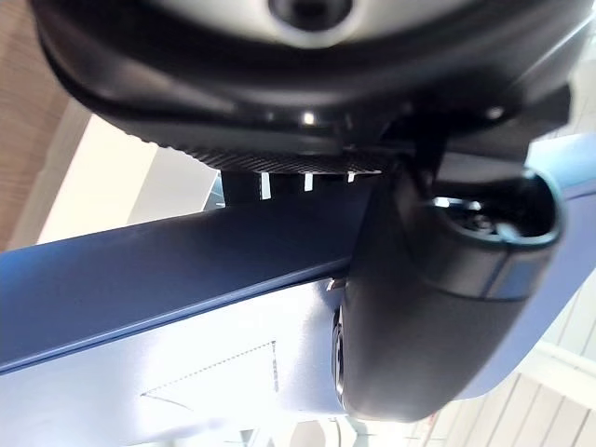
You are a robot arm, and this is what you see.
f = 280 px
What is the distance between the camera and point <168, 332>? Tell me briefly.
Somewhere near 3.2 inches.
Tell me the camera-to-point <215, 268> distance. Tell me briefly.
I'd say 3.3 inches.
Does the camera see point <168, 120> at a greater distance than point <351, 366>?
No.
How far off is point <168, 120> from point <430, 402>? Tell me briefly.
Roughly 3.3 inches in a straight line.
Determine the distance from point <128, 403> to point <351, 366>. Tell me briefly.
Just about 3.2 inches.
